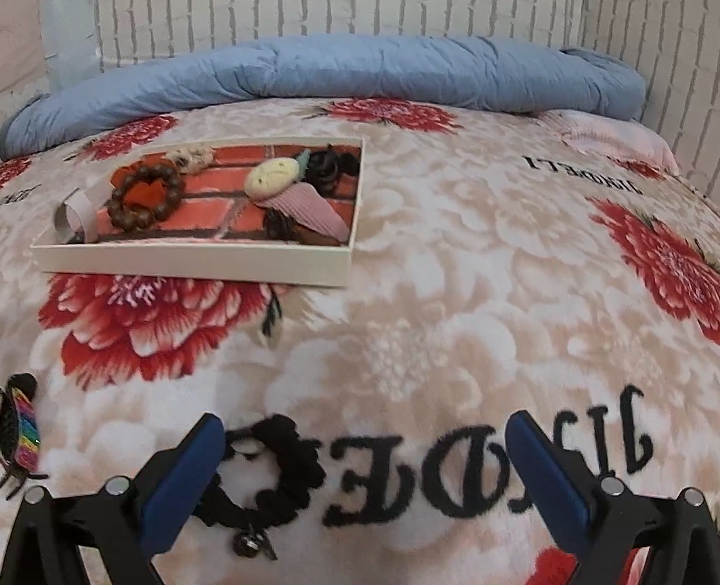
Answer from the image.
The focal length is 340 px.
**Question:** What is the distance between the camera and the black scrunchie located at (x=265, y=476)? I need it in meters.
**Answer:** It's about 0.146 m away.

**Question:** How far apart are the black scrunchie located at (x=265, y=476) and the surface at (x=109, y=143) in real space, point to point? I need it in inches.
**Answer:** Just about 29.1 in.

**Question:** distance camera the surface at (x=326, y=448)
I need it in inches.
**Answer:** Approximately 6.3 in.

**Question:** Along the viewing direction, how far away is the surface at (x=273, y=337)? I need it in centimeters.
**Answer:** Roughly 21.4 cm from the viewpoint.

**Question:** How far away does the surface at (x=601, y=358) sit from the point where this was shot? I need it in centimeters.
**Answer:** I'd say 19.7 cm.

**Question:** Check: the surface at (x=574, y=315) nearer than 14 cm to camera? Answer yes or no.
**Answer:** no

